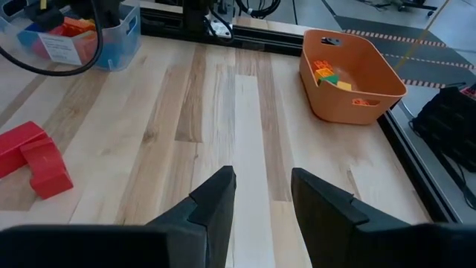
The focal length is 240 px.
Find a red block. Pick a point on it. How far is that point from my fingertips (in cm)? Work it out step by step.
Where the fingertips would meet: pixel (265, 177), depth ~ 10.9 cm
Red block: pixel (27, 133), depth ~ 27.8 cm
Ahead = object depth - fingertip depth = 27.8 - 10.9 = 16.9 cm
Right of the fingertips ~ -26.0 cm
Down from the fingertips ~ -2.1 cm
Total distance = sqrt(ahead**2 + right**2 + down**2) = sqrt(16.9**2 + (-26.0)**2 + (-2.1)**2) = 31.1 cm
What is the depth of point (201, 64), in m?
0.48
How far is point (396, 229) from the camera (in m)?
0.04
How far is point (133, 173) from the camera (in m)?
0.30
